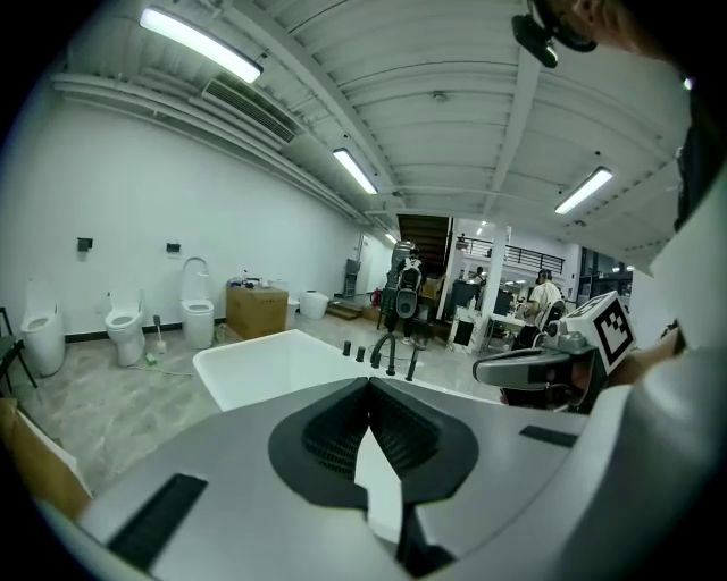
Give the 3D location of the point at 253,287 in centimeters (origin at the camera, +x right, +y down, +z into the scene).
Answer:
(-162.6, -7.7, 222.3)

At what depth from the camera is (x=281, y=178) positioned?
8.491ft

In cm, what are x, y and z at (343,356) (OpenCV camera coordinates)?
(-13.8, 38.5, 99.1)

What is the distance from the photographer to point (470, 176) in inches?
86.59

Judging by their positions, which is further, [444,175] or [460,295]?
[460,295]

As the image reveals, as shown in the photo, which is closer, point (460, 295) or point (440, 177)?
point (440, 177)

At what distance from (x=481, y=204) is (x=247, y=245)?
440.3cm

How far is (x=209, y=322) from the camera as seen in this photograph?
1.53m

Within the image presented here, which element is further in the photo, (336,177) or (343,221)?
(343,221)

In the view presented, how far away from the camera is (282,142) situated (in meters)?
1.74

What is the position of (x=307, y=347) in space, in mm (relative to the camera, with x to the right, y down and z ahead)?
(-397, 368, 1089)

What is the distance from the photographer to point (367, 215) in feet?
14.27

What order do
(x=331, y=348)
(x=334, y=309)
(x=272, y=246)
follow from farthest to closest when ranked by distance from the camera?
(x=334, y=309), (x=272, y=246), (x=331, y=348)

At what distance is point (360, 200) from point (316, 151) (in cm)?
185.8

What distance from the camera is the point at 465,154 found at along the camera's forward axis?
70.17 inches

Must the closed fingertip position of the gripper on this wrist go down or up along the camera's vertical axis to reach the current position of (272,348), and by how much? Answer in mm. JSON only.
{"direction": "down", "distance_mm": 307}

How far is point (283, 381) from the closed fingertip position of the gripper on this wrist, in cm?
120.9

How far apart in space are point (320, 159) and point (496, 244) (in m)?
3.71

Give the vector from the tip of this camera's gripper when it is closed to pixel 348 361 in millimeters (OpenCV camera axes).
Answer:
(-117, 350, 856)

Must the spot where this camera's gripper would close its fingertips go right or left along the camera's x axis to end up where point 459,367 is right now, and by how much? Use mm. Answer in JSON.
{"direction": "right", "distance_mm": 1422}

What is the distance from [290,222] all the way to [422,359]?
132.90 inches

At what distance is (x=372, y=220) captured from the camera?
183.20 inches

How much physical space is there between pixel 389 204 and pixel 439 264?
213.2 cm

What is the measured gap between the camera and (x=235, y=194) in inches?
78.74

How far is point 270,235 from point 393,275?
276.2cm

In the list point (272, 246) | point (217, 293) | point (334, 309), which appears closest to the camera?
point (217, 293)

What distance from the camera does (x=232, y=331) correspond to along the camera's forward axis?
6.844 ft
